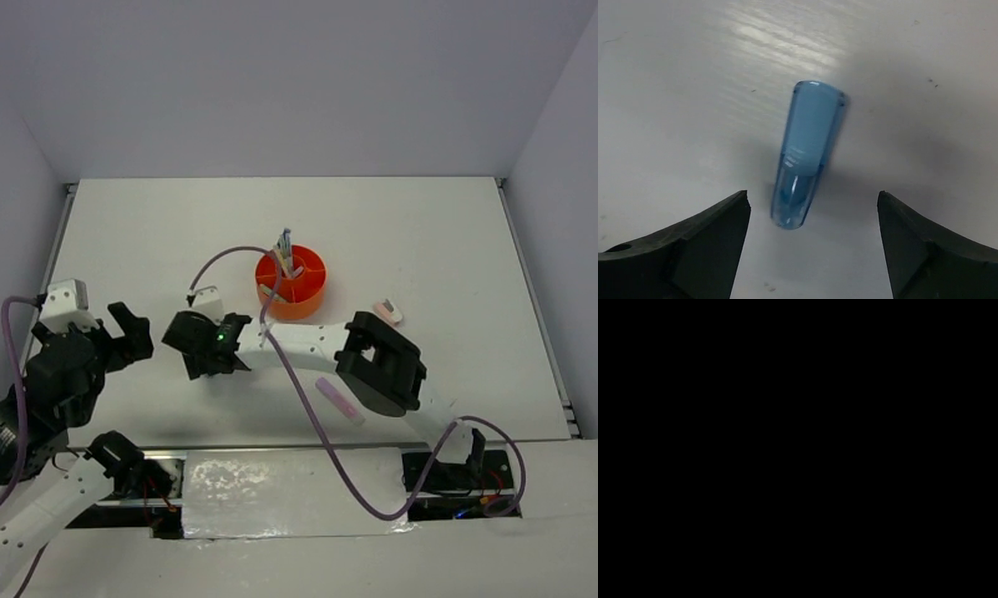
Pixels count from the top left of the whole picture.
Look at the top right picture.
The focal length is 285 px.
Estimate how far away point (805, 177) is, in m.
0.15
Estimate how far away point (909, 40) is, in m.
0.14
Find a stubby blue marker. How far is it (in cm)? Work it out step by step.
Position in the image: (804, 154)
Edges: (790, 229), (823, 83)
Span in pixels = sqrt((823 - 790)^2 + (229 - 83)^2) = 150 px
Real span: about 8.4 cm
Depth = focal length * real span / span in pixels = 285 * 8.4 / 150 = 16.0 cm
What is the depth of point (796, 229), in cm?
17.3
